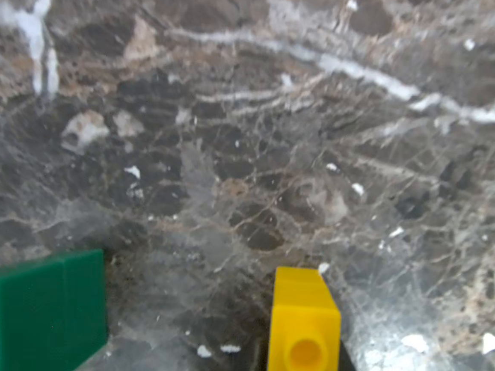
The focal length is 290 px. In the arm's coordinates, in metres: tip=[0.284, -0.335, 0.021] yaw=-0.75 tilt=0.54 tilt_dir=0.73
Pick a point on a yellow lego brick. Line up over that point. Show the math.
Yellow lego brick: pixel (306, 322)
Going straight down, the gripper lands at: (289, 347)
Offset right in the image ≈ 0.002 m
Offset up in the image ≈ 0.018 m
Image right, in the arm's axes = (cos(yaw), sin(yaw)) = (cos(-0.75), sin(-0.75)) = (0.732, -0.682)
Image up, in the arm's axes = (-sin(yaw), cos(yaw)) = (0.682, 0.732)
Move = offset right * image right + offset up * image up = 0.002 * (0.732, -0.682) + 0.018 * (0.682, 0.732) = (0.014, 0.012) m
Target = tip + move = (0.284, -0.335) + (0.014, 0.012) = (0.298, -0.323) m
Length of the move = sqrt(0.014^2 + 0.012^2) = 0.018 m
Lined up already (within 0.02 m)? 0.018 < 0.02, so yes
